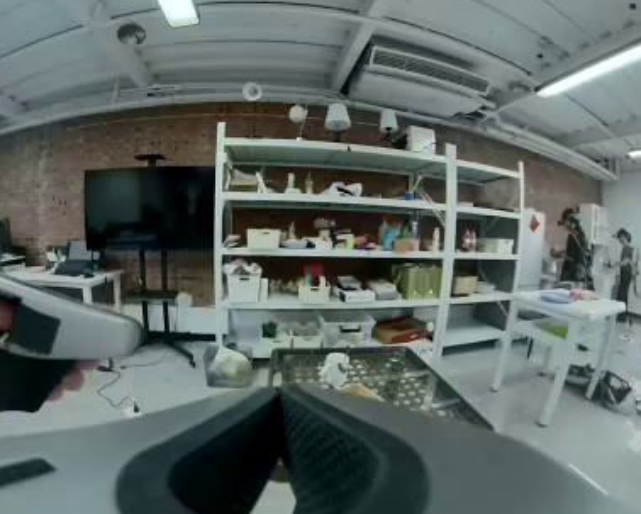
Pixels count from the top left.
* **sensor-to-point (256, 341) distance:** 2.03 m
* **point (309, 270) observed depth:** 2.19 m
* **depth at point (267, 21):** 1.63 m
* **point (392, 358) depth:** 1.05 m
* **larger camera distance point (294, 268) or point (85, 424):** Point (294, 268)
